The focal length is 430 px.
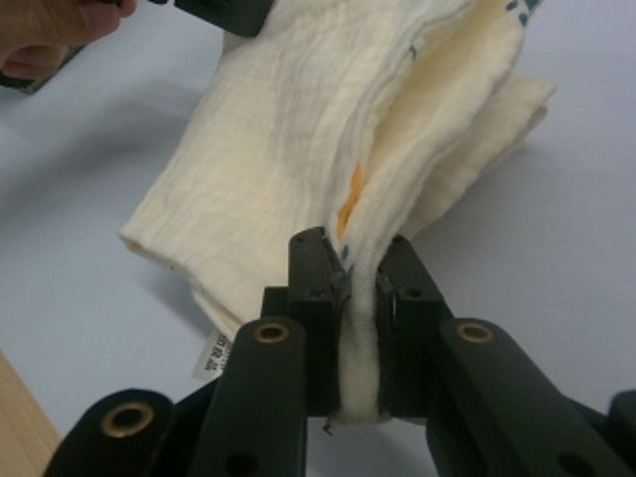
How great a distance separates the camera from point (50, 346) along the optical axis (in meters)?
0.21

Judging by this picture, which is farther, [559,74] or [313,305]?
[559,74]

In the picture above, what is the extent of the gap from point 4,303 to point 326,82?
0.22 m

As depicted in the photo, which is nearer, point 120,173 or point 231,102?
point 231,102

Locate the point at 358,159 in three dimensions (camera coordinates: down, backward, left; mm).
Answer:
(-20, -109, -10)

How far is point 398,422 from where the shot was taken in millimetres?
144

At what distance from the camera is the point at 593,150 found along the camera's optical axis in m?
0.17

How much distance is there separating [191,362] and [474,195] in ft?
0.44

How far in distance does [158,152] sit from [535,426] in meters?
0.25

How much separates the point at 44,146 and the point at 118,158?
78 millimetres

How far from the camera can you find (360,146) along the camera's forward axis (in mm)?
111

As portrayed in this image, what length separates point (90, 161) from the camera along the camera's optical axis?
27.3 cm

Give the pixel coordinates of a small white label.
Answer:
[211,358]

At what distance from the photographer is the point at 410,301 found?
0.08 meters

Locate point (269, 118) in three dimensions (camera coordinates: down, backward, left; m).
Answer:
(-0.048, -0.170, 0.019)

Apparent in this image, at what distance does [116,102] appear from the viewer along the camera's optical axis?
0.978 ft

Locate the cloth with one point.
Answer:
(285, 150)

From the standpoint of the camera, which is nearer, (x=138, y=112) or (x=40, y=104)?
(x=138, y=112)

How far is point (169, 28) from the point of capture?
32.5 cm
